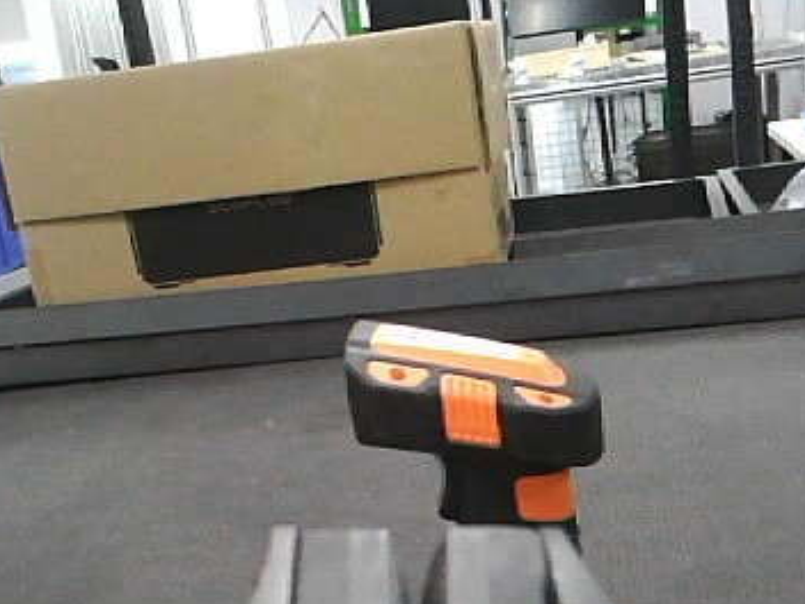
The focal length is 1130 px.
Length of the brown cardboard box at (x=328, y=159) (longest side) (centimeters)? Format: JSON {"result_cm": 49.3}
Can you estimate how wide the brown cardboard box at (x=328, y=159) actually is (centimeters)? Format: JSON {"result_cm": 22.0}
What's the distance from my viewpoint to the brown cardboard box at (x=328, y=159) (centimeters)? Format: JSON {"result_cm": 108.1}
